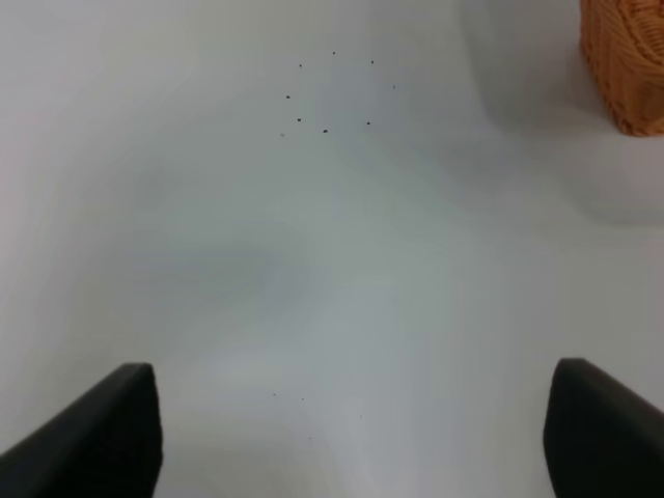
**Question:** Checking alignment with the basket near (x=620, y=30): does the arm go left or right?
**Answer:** From what I can see, right.

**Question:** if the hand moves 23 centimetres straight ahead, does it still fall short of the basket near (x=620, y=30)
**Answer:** yes

